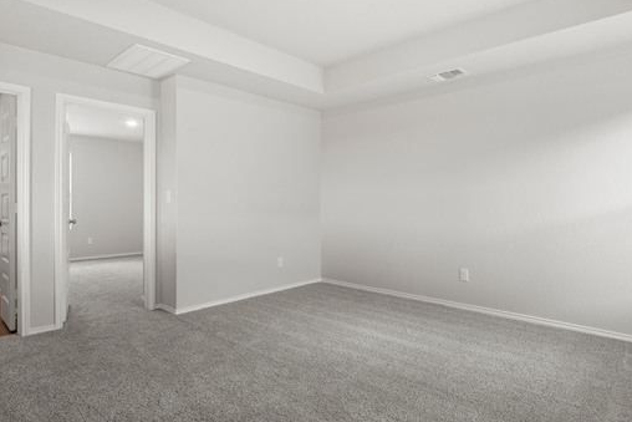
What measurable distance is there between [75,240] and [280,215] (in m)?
4.59

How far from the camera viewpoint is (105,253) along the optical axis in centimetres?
762

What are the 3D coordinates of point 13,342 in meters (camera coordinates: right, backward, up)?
(-2.26, -3.03, -0.98)

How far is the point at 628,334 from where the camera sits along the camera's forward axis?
313 cm

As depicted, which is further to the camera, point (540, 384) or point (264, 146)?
point (264, 146)

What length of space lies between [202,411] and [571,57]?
148 inches

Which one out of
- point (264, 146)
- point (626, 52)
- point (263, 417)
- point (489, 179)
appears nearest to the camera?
point (263, 417)

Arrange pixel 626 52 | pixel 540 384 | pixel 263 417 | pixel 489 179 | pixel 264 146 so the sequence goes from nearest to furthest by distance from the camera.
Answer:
1. pixel 263 417
2. pixel 540 384
3. pixel 626 52
4. pixel 489 179
5. pixel 264 146

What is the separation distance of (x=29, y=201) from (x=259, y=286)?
7.68 ft

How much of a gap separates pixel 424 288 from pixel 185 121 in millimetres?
2995

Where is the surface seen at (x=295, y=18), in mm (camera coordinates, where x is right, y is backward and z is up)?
(-167, -3222, 1573)

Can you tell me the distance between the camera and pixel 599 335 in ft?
10.6

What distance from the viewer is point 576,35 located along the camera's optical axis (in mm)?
2923

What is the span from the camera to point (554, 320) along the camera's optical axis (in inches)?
137

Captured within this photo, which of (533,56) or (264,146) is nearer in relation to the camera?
(533,56)

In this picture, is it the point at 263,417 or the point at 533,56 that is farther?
the point at 533,56

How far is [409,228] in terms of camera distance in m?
4.43

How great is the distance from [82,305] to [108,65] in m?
2.38

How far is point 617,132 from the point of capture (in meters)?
3.13

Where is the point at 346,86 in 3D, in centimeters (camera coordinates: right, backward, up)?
(33, -424, 133)

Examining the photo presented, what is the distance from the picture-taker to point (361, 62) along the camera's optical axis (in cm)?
408

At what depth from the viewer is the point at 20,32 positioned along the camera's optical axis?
9.30ft

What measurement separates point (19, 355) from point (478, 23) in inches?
167
